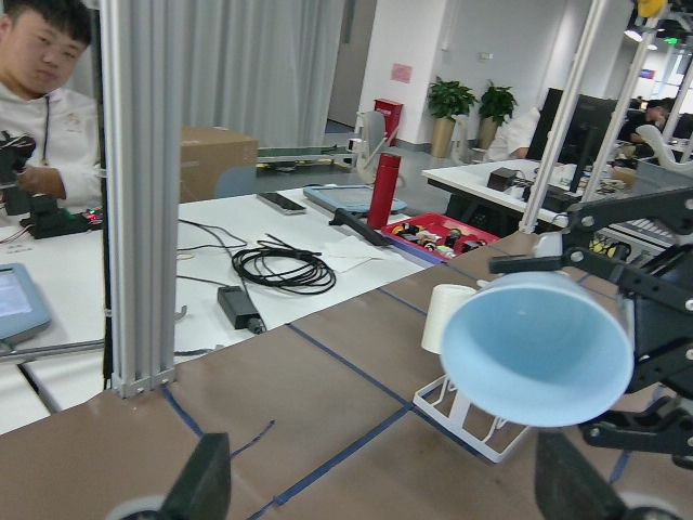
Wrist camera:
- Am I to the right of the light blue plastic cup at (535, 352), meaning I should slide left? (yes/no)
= no
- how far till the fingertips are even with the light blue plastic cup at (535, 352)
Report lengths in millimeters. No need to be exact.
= 122
